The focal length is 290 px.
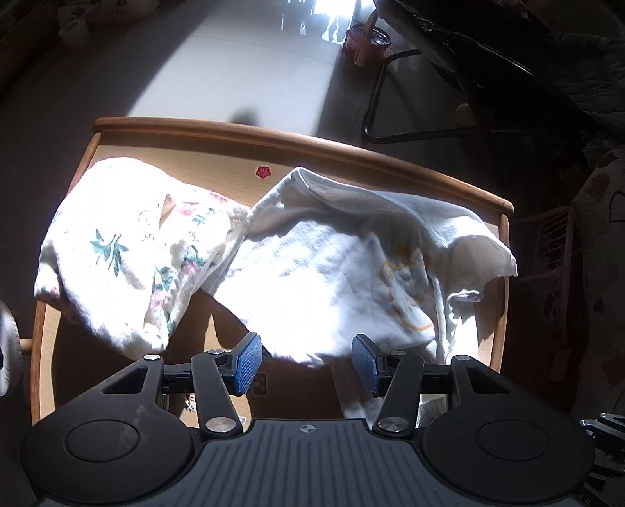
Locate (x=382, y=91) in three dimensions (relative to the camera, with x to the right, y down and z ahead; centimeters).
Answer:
(24.6, -59.4, 85.2)

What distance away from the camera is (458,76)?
1.360 ft

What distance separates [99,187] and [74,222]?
0.04 m

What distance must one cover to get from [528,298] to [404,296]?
23.81 inches

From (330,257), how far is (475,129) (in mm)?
558

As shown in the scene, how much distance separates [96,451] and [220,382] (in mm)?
43

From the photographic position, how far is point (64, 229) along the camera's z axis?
170 mm

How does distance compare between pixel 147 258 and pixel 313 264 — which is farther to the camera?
pixel 313 264

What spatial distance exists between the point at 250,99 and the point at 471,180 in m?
0.75

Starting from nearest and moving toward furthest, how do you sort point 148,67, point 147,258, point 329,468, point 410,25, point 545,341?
point 329,468 < point 147,258 < point 410,25 < point 545,341 < point 148,67

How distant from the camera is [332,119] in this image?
2.621ft

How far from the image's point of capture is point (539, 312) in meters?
0.61

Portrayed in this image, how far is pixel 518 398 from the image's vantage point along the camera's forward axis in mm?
56

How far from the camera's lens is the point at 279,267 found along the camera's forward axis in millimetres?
250

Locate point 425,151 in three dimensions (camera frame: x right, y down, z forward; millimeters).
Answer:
(363, -359, 826)

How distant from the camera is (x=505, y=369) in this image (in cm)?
56.5

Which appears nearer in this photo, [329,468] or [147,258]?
[329,468]

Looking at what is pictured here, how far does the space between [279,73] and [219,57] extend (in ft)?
0.81

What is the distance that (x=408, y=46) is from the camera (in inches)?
34.79

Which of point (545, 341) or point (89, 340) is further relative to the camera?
point (545, 341)

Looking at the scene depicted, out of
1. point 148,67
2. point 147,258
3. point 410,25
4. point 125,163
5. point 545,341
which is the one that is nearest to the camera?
point 147,258

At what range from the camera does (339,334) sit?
8.66 inches

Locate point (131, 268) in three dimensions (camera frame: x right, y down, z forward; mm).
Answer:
(-127, 3, 180)
